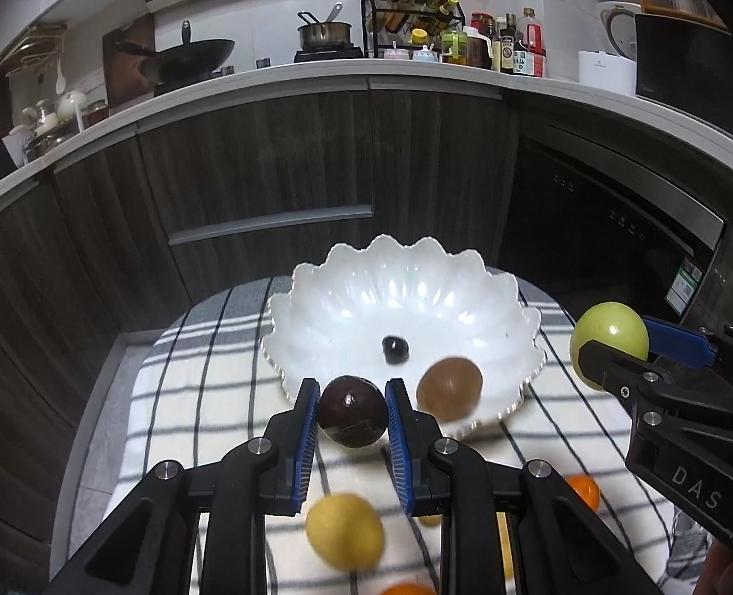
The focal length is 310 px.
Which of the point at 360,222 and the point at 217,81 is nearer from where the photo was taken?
the point at 217,81

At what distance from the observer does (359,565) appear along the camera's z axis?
0.502 feet

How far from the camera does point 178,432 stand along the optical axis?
0.26 meters

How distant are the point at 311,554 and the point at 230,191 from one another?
777mm

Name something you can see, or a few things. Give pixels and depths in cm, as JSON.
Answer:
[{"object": "checked table", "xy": [203, 395], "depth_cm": 30.1}, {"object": "white bowl", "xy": [356, 309], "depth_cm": 39.3}, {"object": "dark plum", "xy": [352, 411], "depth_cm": 10.2}]

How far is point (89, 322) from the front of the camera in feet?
2.43

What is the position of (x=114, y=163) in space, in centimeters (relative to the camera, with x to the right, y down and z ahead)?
(-66.2, -36.8, 57.3)

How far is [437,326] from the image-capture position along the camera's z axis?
376 millimetres

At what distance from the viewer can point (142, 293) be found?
83.8cm

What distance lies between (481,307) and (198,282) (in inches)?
32.39

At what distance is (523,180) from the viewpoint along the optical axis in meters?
0.72

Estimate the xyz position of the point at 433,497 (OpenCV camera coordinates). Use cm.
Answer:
(1.6, 4.6, 6.0)

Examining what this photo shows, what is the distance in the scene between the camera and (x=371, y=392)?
0.11m

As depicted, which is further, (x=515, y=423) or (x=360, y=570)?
(x=515, y=423)

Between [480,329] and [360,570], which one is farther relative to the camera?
[480,329]

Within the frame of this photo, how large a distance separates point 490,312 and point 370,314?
149 mm

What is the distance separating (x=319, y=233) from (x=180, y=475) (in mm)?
812

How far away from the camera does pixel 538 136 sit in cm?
60.6
